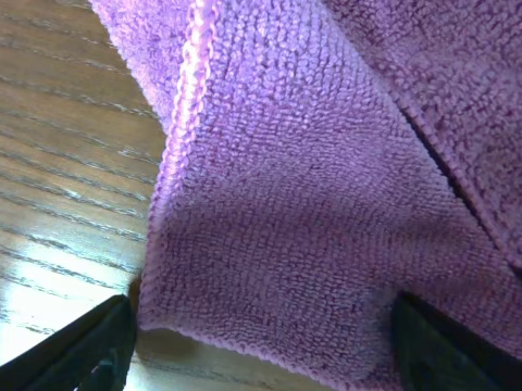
| tool tip to the purple cloth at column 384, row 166 along axis (mm) | 12 |
| vertical aim offset for the purple cloth, gripper frame (mm; use signs: + is down) | -40 |
| required lateral move for the purple cloth | right |
